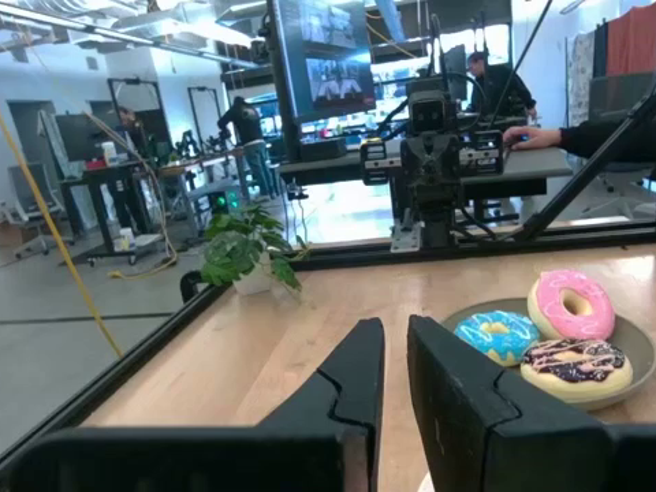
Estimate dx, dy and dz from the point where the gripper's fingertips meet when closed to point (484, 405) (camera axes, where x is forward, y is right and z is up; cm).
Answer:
(-4.8, 0.7, -0.2)

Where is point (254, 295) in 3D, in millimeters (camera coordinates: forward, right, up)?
(727, -118, -82)

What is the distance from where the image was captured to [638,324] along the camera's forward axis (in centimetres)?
45.2

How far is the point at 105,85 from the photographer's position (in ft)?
15.172

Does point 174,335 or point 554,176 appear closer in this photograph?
point 174,335

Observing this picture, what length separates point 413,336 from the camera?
93 mm

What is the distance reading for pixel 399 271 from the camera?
0.734 meters

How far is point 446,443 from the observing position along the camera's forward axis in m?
0.074

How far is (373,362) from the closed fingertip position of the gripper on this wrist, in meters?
0.032

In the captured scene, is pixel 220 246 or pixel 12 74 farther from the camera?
pixel 12 74

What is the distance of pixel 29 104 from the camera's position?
4.329m

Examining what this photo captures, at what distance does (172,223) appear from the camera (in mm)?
4155

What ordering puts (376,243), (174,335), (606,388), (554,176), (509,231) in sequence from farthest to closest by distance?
(554,176) → (376,243) → (509,231) → (174,335) → (606,388)

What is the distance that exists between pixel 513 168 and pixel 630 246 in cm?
44.5

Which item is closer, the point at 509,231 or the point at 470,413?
the point at 470,413

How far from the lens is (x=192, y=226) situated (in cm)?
410.3

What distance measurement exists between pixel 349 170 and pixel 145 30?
4.302m

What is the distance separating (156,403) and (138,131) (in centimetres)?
430.5

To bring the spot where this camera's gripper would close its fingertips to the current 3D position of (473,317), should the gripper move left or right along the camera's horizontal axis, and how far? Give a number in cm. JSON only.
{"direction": "right", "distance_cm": 13.7}

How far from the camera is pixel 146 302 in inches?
120.61

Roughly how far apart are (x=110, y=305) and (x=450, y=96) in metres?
3.072

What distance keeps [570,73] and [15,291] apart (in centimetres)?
481.1

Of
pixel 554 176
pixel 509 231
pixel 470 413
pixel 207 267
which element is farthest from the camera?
pixel 554 176

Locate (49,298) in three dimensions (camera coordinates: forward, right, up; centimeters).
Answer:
(342.9, -210.4, -40.0)

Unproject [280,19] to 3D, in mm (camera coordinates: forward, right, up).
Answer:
(1166, -122, 592)

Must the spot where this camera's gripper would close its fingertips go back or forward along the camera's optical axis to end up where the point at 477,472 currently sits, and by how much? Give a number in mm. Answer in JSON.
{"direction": "back", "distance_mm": 48}

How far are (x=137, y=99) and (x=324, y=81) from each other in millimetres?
3784
